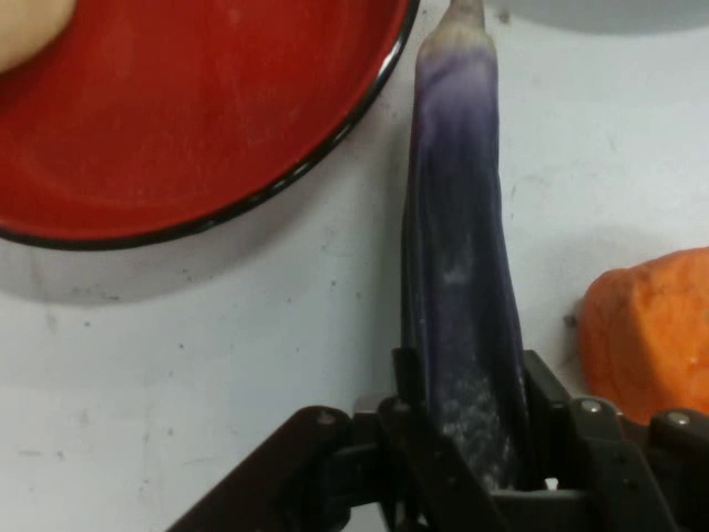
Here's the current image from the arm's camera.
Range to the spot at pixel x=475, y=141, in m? 0.19 meters.
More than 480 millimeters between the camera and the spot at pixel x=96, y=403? Nope.
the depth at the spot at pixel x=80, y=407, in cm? 26 centimeters.
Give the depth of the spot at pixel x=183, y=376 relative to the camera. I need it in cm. 26 centimeters.
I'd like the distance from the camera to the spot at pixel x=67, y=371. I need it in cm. 27 centimeters.
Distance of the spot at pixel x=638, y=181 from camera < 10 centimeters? Nope.
